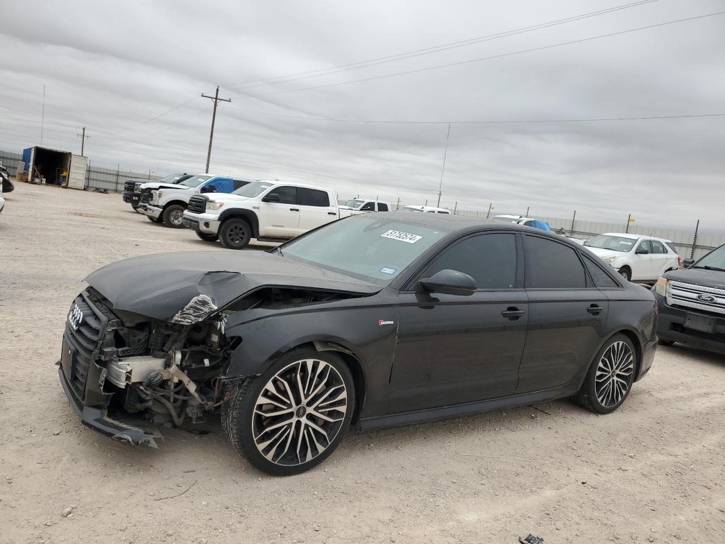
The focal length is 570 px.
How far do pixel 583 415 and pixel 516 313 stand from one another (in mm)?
1571

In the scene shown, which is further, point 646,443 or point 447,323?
point 646,443

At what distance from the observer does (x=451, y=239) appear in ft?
13.5

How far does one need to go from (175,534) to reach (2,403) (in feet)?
6.26

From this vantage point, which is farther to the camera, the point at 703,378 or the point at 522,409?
the point at 703,378

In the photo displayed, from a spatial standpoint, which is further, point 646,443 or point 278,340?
point 646,443

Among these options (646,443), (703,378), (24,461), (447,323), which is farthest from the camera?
(703,378)

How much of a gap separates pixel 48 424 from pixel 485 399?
9.77ft

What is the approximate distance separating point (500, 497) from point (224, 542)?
1.69m

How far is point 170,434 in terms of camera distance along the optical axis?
12.1 feet

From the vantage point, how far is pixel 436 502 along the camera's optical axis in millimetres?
3318

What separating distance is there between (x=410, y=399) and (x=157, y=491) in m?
1.64

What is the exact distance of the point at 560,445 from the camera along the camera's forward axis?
173 inches

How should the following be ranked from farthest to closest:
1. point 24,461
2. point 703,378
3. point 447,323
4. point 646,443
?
point 703,378 > point 646,443 > point 447,323 > point 24,461

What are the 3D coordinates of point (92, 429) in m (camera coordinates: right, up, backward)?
(-1.46, -0.85, -3.09)

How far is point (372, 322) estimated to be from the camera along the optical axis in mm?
3527

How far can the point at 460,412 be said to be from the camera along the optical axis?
4102 mm

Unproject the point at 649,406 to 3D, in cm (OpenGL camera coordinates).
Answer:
(283, -132, -561)

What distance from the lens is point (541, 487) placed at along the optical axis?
369 centimetres

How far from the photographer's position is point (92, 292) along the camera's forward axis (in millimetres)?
3797

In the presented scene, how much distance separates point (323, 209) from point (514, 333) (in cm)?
1213

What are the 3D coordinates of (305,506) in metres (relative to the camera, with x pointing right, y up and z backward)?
(-0.31, -1.27, -3.10)

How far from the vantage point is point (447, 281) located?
363cm
